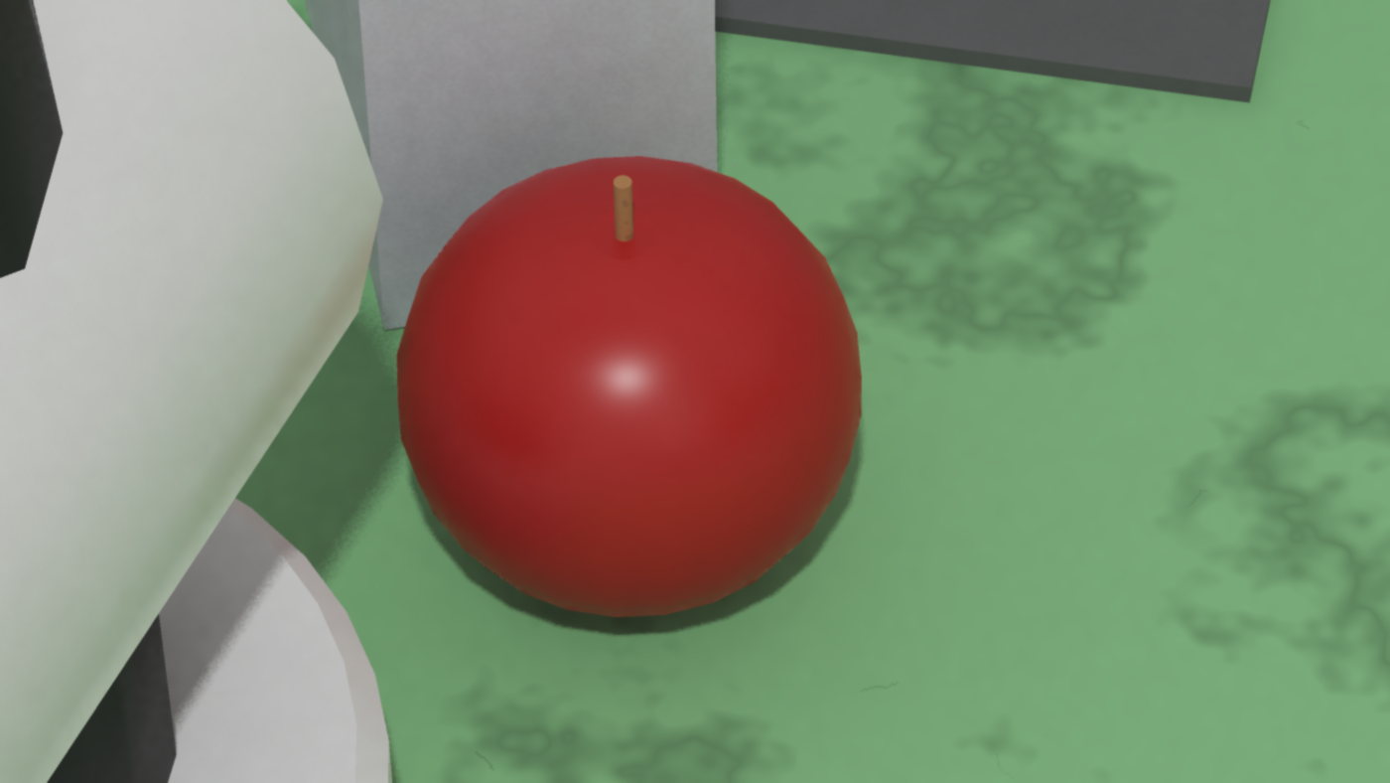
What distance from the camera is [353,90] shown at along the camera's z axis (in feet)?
2.735

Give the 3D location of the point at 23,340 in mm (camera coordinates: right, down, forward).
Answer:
(-77, -6, 656)

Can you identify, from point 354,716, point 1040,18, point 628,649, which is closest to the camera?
point 354,716

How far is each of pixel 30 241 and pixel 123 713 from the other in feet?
0.267

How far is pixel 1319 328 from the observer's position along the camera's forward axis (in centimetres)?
84.8

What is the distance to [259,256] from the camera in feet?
2.266

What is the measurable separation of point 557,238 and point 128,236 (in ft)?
0.392

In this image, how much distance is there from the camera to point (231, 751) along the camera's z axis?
0.751m

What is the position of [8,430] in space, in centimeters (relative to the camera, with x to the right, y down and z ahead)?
(-7.8, 0.4, 65.2)

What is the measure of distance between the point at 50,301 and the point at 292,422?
0.587 feet

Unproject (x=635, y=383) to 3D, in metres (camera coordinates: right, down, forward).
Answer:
(-0.008, -0.001, 0.770)

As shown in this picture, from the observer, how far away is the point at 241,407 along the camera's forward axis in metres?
0.691

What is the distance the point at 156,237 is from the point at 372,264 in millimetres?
178

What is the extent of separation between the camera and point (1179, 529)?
2.697 ft

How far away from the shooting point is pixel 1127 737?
796mm

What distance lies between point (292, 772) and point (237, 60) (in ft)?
0.352

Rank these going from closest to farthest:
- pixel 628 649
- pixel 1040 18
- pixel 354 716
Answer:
pixel 354 716 < pixel 628 649 < pixel 1040 18

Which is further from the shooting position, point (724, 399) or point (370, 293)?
point (370, 293)

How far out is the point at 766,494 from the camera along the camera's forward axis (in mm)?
780

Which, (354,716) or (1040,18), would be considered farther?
(1040,18)

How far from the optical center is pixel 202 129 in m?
0.683

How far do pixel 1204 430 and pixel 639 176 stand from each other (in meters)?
0.100

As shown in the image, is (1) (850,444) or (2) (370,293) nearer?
(1) (850,444)
